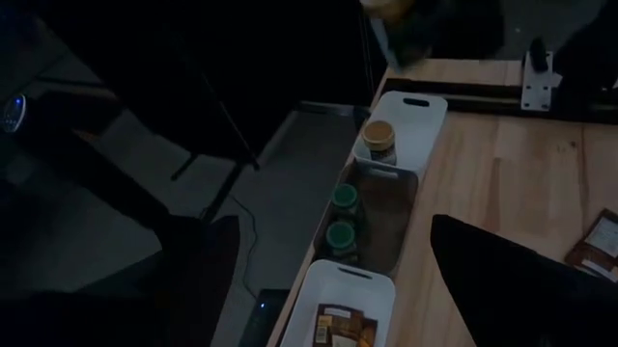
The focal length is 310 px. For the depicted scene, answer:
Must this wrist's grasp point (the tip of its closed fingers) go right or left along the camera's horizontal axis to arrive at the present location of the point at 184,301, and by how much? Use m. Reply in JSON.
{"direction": "left", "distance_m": 0.038}

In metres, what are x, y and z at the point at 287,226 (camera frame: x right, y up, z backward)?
(-0.130, -0.269, -1.707)

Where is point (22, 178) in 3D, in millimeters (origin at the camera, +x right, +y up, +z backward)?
(-2024, -15, -2169)

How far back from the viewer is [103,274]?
1.819 metres

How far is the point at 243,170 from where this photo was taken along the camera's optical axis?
6.672 feet

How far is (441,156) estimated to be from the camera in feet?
2.140

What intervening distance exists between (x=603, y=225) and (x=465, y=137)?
0.889ft

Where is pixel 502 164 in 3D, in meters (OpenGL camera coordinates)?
(0.373, 0.024, -0.604)

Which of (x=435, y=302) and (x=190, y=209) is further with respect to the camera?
(x=190, y=209)

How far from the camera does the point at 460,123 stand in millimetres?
686

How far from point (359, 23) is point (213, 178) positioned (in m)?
1.286

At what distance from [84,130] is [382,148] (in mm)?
3190

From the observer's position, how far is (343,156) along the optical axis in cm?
187.6

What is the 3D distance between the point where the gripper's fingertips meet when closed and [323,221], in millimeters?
468

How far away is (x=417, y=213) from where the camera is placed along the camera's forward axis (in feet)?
1.951

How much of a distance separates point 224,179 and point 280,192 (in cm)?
42.9

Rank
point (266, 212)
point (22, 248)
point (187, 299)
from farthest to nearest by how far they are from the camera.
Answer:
1. point (22, 248)
2. point (266, 212)
3. point (187, 299)

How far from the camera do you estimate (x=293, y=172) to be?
75.45 inches

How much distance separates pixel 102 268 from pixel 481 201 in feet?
6.816

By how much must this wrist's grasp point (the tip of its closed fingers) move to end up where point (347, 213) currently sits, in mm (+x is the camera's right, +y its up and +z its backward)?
(51, -43, -420)

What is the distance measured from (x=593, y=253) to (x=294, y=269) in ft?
4.089

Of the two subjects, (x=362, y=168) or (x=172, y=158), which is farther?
(x=172, y=158)

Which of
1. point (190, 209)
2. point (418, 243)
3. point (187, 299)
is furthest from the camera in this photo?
point (190, 209)

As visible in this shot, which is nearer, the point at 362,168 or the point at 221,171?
the point at 362,168

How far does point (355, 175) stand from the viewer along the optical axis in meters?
0.649

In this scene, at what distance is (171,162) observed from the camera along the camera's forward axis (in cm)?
227.0

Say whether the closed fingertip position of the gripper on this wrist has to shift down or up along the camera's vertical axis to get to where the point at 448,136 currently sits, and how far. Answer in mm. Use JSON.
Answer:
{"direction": "up", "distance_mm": 107}
